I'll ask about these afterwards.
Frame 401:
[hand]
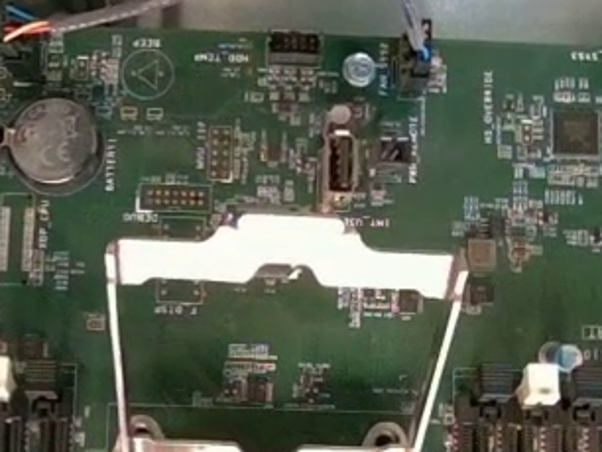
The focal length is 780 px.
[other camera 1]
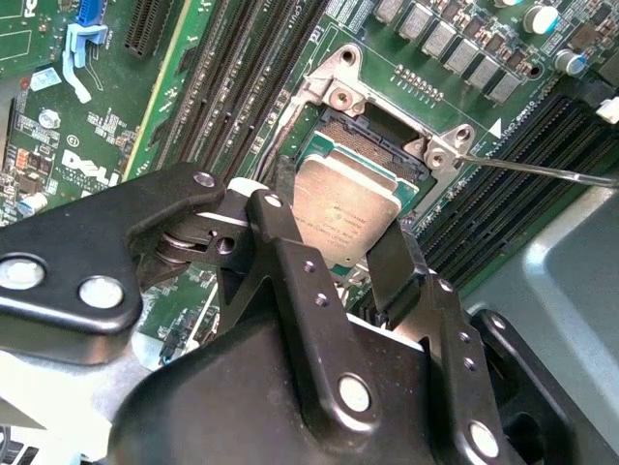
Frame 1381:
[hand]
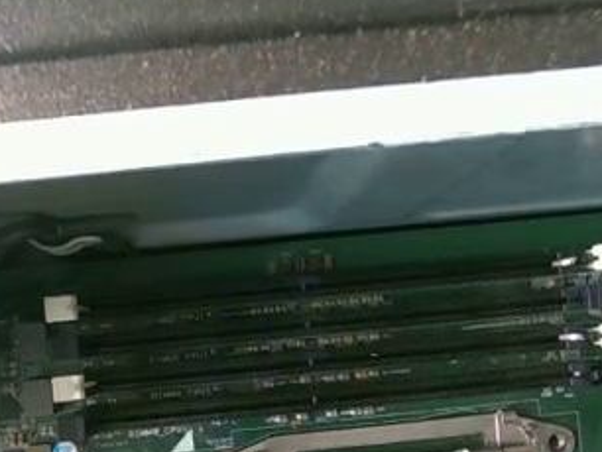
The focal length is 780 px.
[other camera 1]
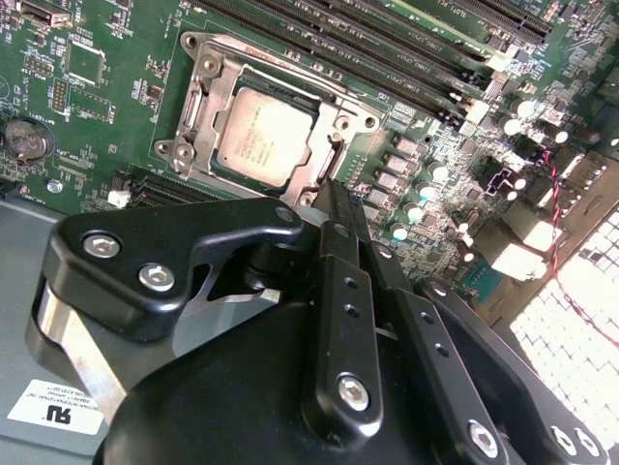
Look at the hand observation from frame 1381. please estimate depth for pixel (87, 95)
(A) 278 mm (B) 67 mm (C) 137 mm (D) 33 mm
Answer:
(B)
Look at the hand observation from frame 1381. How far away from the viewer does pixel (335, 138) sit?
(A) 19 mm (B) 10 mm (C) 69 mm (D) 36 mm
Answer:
(C)
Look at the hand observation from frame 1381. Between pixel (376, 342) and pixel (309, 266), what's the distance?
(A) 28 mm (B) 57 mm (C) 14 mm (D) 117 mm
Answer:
(A)
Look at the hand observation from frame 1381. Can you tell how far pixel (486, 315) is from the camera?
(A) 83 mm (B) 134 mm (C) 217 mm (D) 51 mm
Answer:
(C)
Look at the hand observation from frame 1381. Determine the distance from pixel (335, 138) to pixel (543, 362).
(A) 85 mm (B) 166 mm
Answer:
(B)
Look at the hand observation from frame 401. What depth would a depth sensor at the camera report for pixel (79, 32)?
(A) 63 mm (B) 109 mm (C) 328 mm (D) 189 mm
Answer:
(D)
